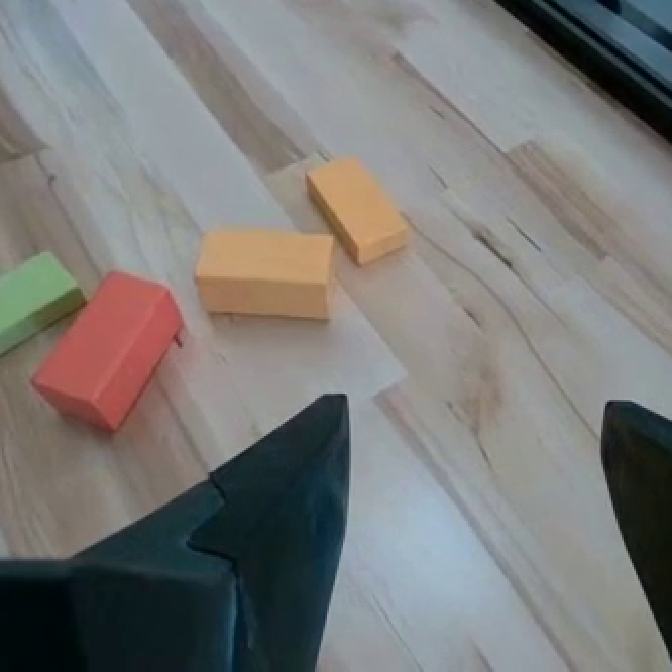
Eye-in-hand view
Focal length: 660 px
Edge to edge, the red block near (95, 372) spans 3.8 cm.
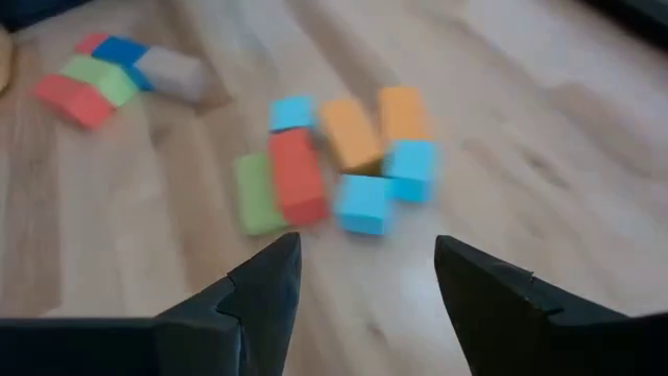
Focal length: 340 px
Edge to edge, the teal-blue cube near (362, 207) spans 3.3 cm.
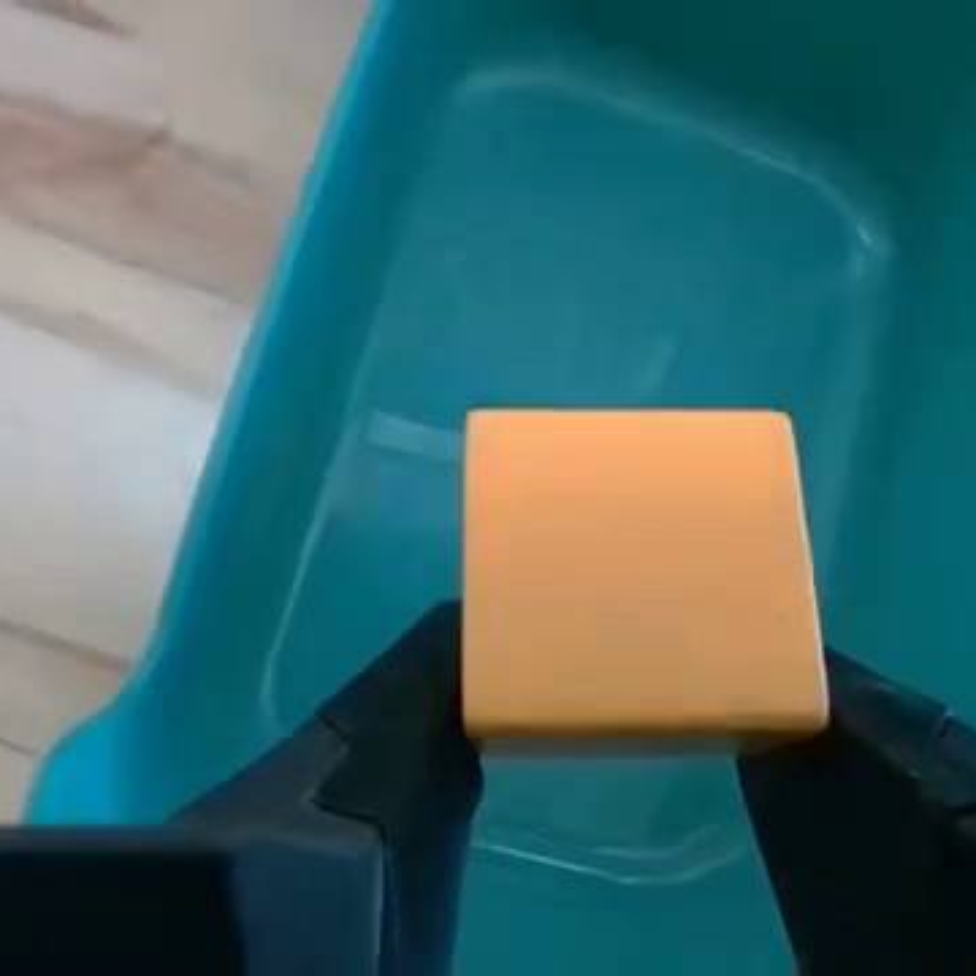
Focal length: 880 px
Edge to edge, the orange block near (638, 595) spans 3.2 cm.
